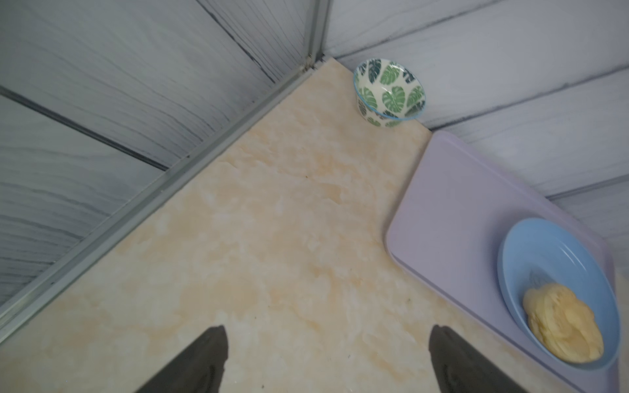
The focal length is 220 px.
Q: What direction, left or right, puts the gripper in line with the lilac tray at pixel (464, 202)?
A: right
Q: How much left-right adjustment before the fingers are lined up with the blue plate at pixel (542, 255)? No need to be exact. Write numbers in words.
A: thirty-six centimetres right
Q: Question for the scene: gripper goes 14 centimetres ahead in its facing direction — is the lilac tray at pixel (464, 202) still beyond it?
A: yep
